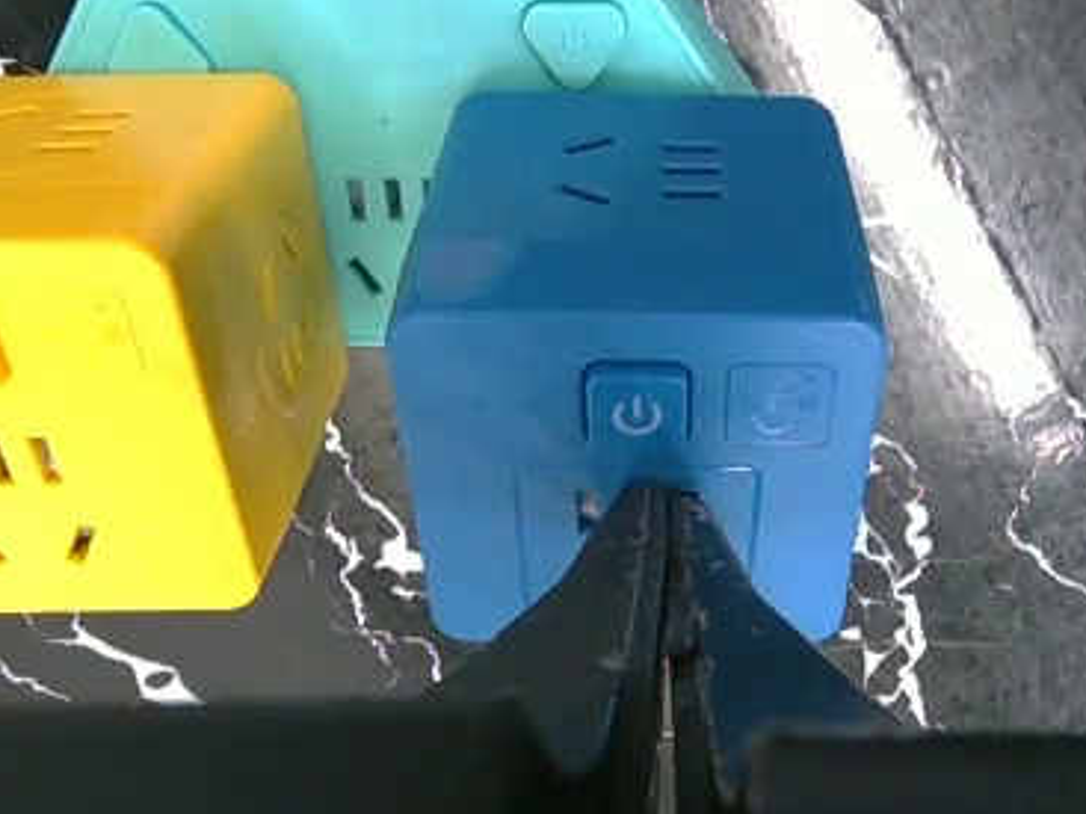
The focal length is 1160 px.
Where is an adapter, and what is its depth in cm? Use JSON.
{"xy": [39, 383], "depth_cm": 14.1}
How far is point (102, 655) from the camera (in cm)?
26.2
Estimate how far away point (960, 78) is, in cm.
22.2
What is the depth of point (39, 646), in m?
0.261
